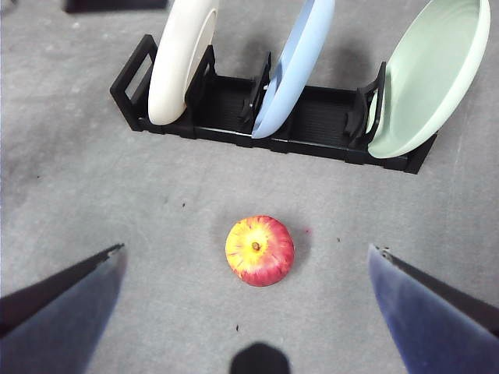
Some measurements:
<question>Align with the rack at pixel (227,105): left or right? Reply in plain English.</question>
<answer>With respect to the fingers, the rack at pixel (227,105) is located on the left.</answer>
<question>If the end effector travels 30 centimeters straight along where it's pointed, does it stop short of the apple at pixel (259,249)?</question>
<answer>no</answer>
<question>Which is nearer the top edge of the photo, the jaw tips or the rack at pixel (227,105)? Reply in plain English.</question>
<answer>The rack at pixel (227,105) is nearer the top of the photo than the jaw tips.</answer>
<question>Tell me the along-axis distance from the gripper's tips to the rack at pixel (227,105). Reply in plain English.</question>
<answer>In the pointing direction, the distance still to close between the jaws and the rack at pixel (227,105) is 41.6 centimeters.</answer>
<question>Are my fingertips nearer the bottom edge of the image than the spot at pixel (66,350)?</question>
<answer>No.</answer>
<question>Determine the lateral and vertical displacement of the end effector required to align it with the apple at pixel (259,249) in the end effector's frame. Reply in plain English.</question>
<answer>To line the gripper up with the apple at pixel (259,249) in its own frame, it should move 0.4 centimeters right and 11.3 centimeters down.</answer>
